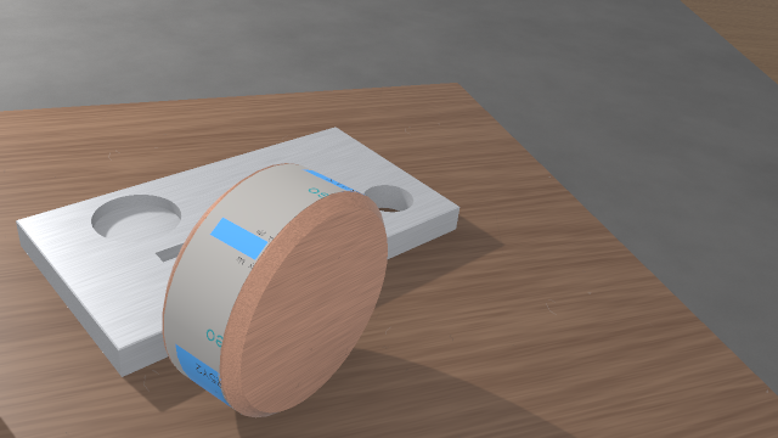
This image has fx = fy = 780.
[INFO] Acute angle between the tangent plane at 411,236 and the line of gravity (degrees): 0°
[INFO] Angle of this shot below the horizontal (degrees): 33°
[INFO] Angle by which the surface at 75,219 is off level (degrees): 0°
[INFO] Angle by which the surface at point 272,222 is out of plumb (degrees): 68°
